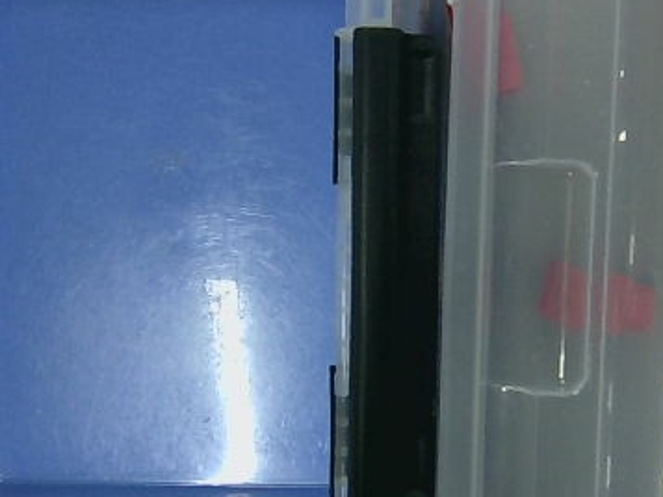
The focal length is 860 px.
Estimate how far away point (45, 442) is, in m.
0.487
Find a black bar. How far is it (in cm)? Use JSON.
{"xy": [389, 271], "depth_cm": 31.1}
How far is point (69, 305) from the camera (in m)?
0.482
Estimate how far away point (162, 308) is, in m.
0.482
